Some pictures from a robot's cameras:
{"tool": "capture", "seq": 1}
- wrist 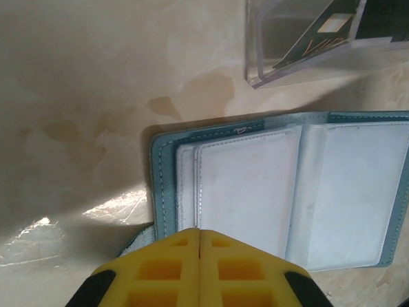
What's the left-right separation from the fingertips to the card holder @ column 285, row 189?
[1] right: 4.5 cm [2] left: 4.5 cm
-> [1]
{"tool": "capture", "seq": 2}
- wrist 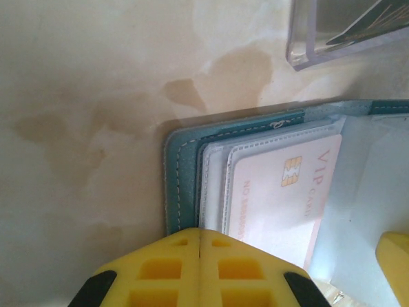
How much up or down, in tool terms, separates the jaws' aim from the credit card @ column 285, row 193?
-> up: 1.0 cm
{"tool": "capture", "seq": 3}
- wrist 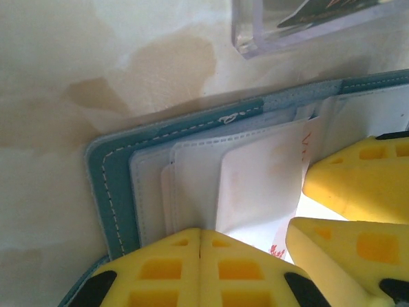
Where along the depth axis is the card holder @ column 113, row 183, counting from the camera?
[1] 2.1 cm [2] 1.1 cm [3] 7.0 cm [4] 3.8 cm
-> [3]
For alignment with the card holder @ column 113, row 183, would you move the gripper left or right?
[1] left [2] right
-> [1]
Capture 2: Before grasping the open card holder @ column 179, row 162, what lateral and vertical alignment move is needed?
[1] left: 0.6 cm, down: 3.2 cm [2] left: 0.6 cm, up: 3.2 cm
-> [2]
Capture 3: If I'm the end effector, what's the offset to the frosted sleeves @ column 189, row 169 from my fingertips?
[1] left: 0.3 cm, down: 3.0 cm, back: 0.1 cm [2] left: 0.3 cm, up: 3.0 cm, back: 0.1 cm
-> [2]
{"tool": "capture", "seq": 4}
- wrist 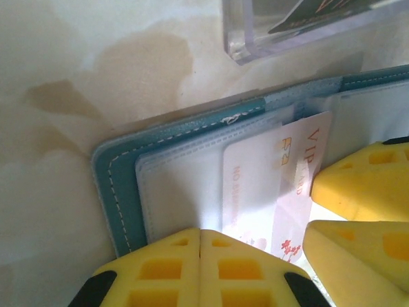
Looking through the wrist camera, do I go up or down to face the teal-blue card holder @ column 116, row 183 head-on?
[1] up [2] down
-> [1]
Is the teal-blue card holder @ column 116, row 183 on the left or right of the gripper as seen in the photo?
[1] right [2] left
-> [2]
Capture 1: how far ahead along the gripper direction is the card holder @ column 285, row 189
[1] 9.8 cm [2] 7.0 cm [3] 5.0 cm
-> [3]
